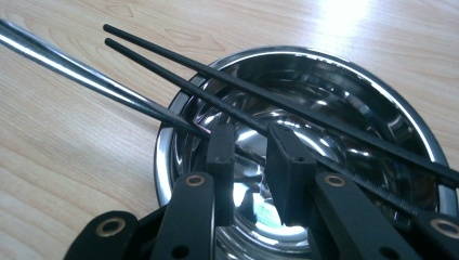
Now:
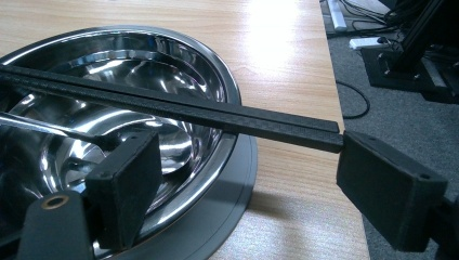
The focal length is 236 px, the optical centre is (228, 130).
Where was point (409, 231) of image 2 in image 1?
on the gripper
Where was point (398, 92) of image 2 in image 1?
out of view
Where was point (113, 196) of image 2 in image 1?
on the gripper
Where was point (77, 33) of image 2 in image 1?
[265, 49]
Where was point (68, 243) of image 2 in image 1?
on the gripper
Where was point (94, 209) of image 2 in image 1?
on the gripper
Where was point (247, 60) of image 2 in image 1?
hidden
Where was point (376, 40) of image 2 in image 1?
out of view
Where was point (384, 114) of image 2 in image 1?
out of view
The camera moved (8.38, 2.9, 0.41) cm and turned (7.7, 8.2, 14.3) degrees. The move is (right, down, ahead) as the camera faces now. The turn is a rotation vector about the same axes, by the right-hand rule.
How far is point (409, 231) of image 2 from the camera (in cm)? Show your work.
Same point in image 1: it moves with the camera, so can't triangulate
Estimated depth ≈ 6.4 cm
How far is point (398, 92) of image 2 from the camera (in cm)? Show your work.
Same point in image 1: out of view, so can't triangulate
Estimated depth ≈ 107.4 cm
